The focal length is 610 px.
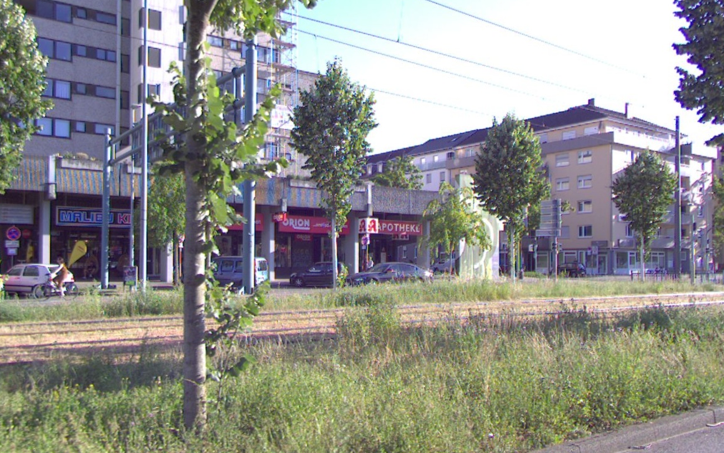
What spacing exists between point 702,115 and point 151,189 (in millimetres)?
24106

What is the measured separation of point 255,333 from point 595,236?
6731 centimetres

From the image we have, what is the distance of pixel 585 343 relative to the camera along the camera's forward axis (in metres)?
8.51

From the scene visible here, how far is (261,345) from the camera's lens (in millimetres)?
7863

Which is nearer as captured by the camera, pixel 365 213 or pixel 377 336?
pixel 377 336

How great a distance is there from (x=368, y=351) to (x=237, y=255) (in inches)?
403

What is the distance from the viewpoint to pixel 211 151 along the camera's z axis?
15.1 feet

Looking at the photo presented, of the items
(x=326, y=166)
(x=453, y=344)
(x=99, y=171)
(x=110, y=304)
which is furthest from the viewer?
(x=99, y=171)

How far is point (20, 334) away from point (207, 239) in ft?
21.7

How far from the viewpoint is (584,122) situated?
74.5 m

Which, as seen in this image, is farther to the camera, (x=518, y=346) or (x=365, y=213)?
(x=365, y=213)

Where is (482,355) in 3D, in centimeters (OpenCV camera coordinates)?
(142, 148, 745)

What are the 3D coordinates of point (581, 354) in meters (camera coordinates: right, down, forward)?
(2.39, 1.36, 6.96)

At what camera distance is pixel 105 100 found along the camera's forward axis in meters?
45.7

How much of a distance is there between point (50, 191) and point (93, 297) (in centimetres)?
2124

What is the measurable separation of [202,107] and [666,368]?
18.0 feet

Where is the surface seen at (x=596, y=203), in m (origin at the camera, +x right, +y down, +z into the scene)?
(26.05, -2.42, 71.54)

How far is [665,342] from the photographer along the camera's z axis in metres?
8.67

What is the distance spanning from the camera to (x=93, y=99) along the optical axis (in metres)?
45.1

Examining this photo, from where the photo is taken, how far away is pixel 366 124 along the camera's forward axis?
1956 centimetres

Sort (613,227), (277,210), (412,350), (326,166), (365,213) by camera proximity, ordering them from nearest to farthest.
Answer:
(412,350), (326,166), (277,210), (365,213), (613,227)

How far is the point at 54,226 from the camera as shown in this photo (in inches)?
1505
